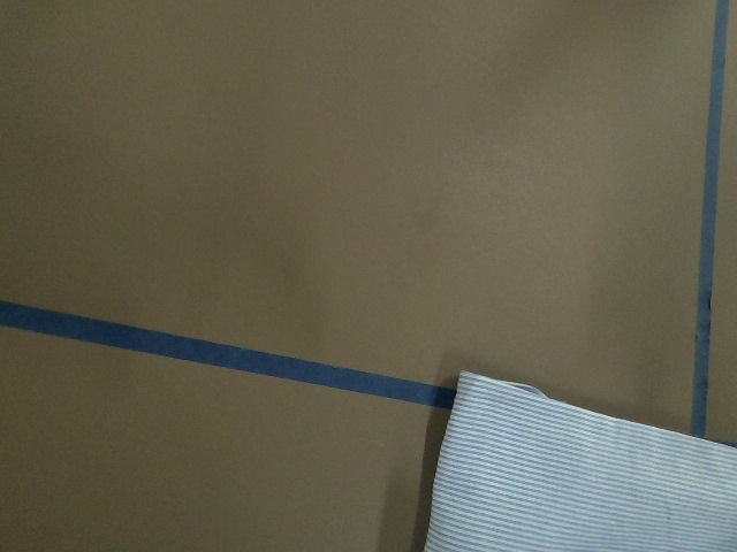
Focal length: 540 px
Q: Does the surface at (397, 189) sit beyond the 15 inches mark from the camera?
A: no
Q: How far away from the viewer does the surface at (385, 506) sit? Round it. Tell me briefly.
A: Roughly 10 inches from the viewpoint.
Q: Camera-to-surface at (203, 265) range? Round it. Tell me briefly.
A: Somewhere near 10 inches.
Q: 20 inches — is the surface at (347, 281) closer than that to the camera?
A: yes
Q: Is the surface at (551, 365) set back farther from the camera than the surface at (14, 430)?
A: yes
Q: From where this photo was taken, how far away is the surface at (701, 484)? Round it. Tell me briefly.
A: Its depth is about 11 inches.
